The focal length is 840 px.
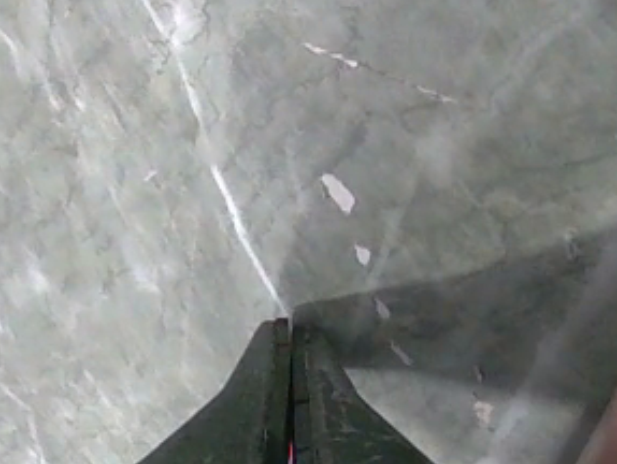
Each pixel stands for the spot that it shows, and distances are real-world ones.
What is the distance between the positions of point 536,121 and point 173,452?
5.9 cm

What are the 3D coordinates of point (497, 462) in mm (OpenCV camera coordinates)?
(32, 39, 142)

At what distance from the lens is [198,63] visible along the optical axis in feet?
0.43

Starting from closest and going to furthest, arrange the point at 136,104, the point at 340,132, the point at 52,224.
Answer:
the point at 340,132
the point at 136,104
the point at 52,224

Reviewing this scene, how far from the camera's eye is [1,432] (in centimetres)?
25.1

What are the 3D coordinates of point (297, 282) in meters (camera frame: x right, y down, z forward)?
(-0.002, 0.009, 0.146)

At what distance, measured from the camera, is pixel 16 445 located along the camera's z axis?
0.25 metres

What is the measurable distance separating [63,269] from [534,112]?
115 mm

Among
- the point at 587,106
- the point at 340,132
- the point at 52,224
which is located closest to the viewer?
the point at 587,106

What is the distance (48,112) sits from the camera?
0.16 m

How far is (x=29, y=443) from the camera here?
245 mm

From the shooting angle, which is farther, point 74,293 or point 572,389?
point 74,293

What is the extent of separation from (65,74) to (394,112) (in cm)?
6.5

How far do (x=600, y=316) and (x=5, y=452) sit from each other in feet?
0.67

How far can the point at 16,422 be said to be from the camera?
9.50 inches

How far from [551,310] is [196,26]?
0.07m

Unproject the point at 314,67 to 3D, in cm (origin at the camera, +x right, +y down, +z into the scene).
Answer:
(0.1, -2.3, 12.0)

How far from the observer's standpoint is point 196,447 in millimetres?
90

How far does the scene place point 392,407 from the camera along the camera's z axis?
150 millimetres

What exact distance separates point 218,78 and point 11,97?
5.3 cm

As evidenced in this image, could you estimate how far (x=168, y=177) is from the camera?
14.8 centimetres

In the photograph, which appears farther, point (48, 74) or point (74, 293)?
point (74, 293)

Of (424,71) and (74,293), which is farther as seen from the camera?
(74,293)
